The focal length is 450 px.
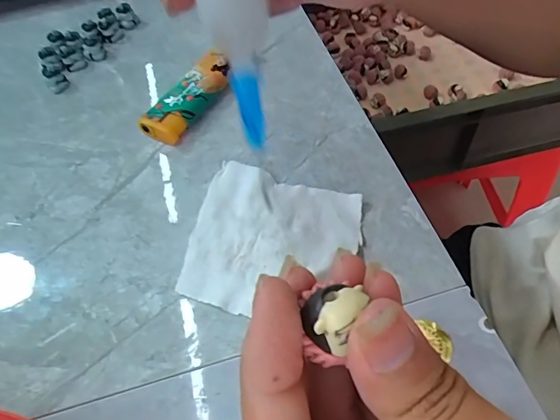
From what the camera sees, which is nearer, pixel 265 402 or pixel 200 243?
pixel 265 402

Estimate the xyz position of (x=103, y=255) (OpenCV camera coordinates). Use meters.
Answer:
(-0.074, 0.019, 0.190)

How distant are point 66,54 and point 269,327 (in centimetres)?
23.3

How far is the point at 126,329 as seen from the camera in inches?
6.70

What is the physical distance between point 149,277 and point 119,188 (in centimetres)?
5.2

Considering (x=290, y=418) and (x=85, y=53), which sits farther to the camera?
(x=85, y=53)

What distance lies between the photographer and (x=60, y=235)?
198 millimetres

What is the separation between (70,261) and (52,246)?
0.041 feet

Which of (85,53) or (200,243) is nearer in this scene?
(200,243)

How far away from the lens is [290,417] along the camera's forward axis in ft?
0.302

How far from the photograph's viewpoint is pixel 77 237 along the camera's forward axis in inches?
7.73

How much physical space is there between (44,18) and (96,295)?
22.9 cm

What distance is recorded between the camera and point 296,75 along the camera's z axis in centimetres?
23.8

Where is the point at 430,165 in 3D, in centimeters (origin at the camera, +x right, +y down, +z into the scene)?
(18.2, -5.4, 54.6)

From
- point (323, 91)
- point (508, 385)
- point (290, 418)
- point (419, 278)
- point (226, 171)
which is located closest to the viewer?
point (290, 418)

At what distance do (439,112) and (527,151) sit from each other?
189mm

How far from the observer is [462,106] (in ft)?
1.537

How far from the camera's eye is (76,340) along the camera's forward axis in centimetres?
16.9

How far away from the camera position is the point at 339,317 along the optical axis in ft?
0.320

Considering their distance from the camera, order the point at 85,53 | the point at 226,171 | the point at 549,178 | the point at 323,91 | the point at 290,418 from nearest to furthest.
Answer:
1. the point at 290,418
2. the point at 226,171
3. the point at 323,91
4. the point at 85,53
5. the point at 549,178

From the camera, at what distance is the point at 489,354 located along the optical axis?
0.155m

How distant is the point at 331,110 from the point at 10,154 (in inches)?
6.43

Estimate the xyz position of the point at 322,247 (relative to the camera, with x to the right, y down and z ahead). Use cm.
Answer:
(1.7, 1.5, 18.0)
